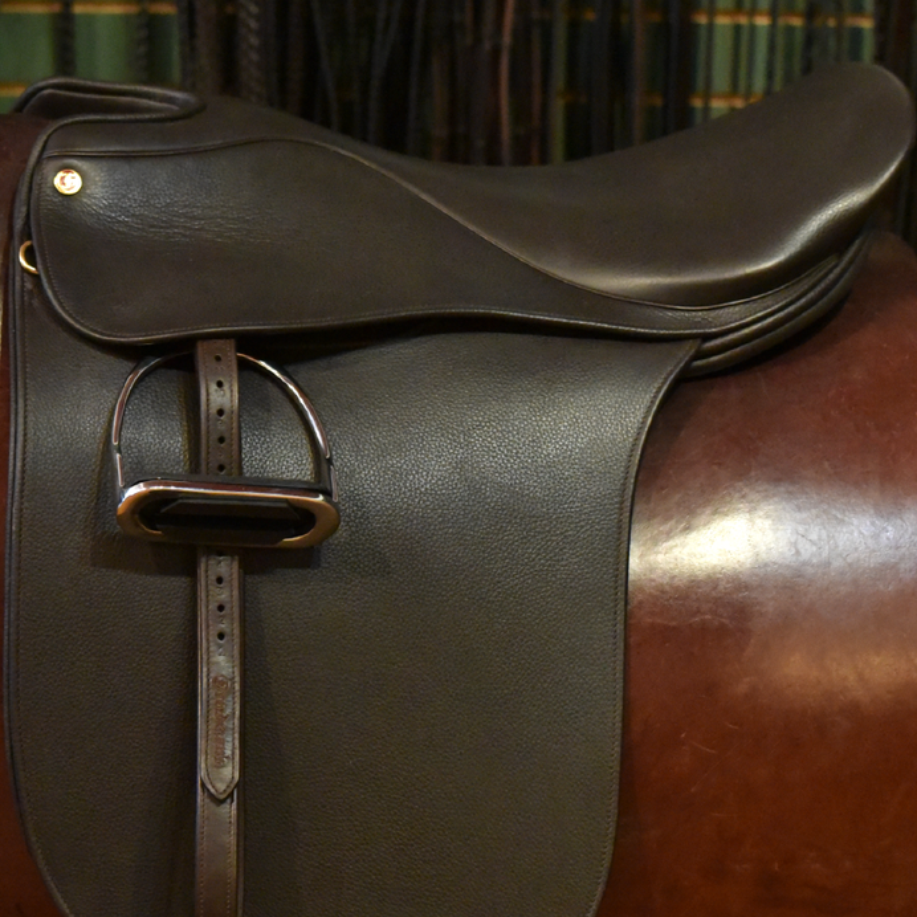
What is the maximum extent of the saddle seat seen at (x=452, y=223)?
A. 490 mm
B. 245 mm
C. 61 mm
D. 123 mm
A
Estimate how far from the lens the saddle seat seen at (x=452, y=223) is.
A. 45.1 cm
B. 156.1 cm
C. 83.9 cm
C
